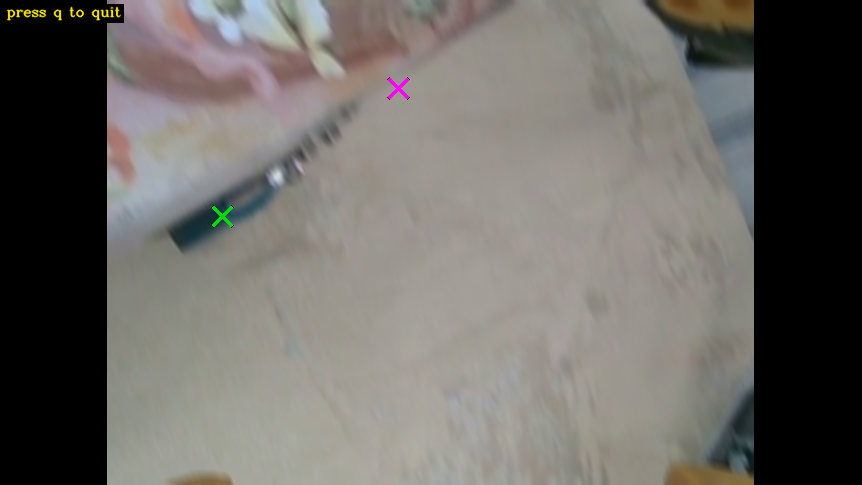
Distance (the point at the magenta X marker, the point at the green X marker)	144 millimetres.
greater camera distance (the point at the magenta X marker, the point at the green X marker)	The point at the magenta X marker.
